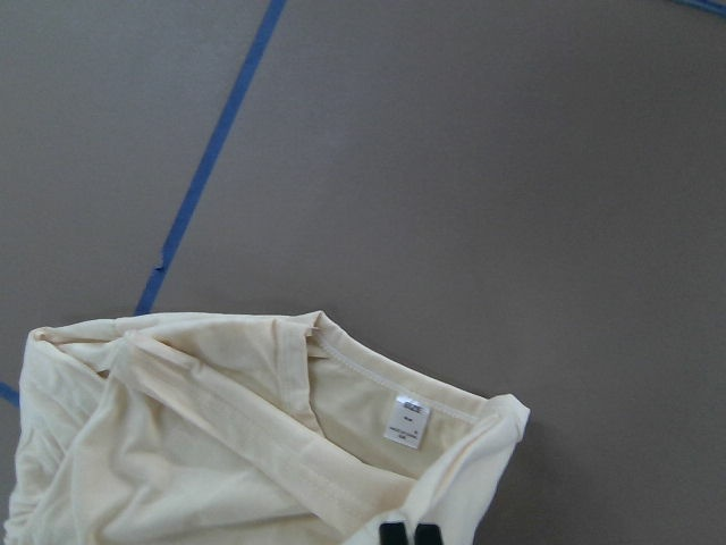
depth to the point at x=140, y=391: 0.330 m
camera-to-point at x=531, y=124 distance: 0.299 m
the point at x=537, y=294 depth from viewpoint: 0.295 m
